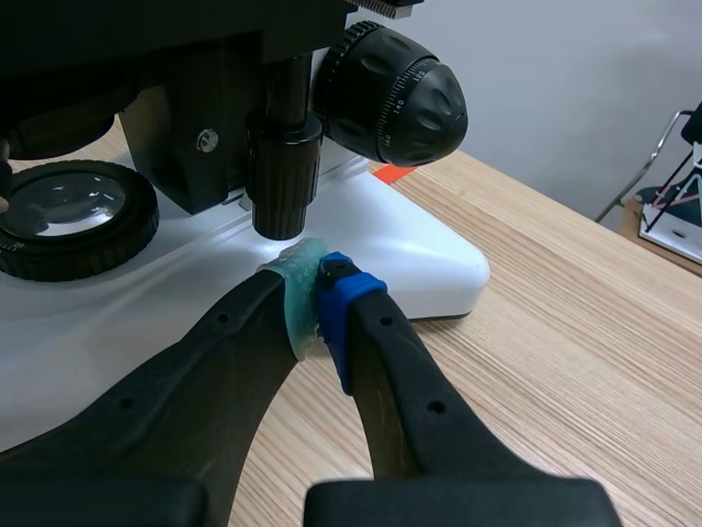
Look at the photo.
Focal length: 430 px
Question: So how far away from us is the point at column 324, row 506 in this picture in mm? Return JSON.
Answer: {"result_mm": 43}

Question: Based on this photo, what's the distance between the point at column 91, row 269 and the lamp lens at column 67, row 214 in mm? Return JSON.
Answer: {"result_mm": 24}

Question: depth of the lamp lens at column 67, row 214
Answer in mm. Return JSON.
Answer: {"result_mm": 165}

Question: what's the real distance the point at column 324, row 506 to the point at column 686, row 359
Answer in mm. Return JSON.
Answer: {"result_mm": 330}

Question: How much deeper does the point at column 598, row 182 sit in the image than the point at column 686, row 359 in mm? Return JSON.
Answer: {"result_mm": 899}

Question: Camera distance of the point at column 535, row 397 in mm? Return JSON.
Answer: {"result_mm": 244}

